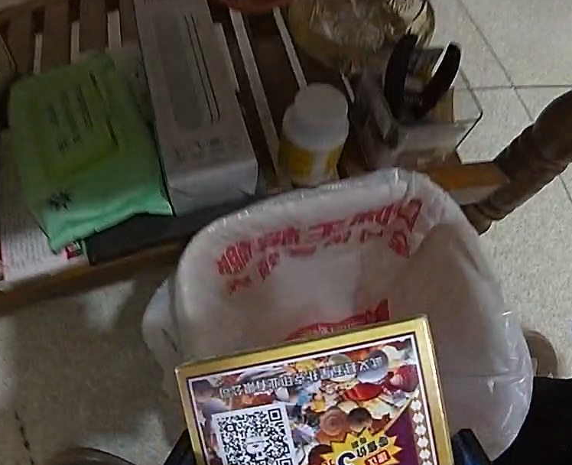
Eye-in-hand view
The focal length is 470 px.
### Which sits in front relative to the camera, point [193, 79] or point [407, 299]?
Point [193, 79]

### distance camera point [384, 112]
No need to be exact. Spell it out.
Three hundred forty-seven millimetres

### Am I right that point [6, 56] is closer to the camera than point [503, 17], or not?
Yes

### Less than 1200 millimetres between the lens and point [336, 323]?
Yes

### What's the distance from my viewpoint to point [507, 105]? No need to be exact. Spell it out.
Six hundred ninety-seven millimetres

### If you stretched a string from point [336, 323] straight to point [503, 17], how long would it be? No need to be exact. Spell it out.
Seven hundred four millimetres

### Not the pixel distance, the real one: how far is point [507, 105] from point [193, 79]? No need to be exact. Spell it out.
Five hundred fifty-nine millimetres

